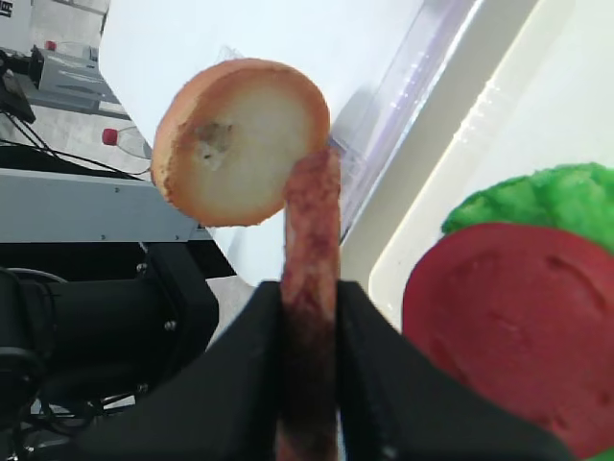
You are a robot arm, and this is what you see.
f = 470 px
**What depth would a depth sensor at the camera report for the spot at pixel (x=462, y=244), in inches? Round it. Tell me briefly.**
Its depth is about 7 in.

**Along the viewing direction, how far away is the patty at pixel (x=313, y=210), in inches? Round it. Tell me briefly.**
The patty at pixel (x=313, y=210) sits about 4 in away.

**Out of the spot at pixel (x=194, y=195) and the spot at pixel (x=538, y=312), which is closer in? Tell me briefly.**
The spot at pixel (x=538, y=312) is closer.

